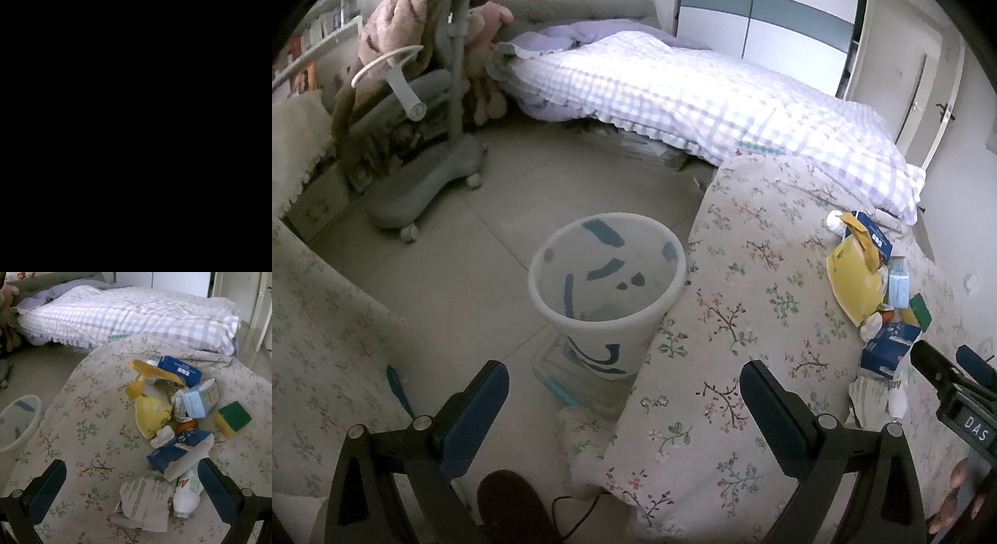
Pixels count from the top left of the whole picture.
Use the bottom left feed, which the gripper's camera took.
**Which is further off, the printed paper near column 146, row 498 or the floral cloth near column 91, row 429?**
Of the printed paper near column 146, row 498 and the floral cloth near column 91, row 429, the camera is farther from the floral cloth.

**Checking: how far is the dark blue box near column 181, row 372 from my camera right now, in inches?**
The estimated depth of the dark blue box near column 181, row 372 from the camera is 11.4 inches.

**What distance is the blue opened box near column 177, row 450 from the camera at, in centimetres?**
The depth of the blue opened box near column 177, row 450 is 18.9 centimetres.

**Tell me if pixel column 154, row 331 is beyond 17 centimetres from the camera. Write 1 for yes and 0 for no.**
1

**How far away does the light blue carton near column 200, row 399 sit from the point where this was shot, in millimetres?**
Seen from the camera, the light blue carton near column 200, row 399 lies at a depth of 219 millimetres.

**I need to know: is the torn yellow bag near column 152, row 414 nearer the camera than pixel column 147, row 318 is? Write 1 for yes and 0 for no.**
1

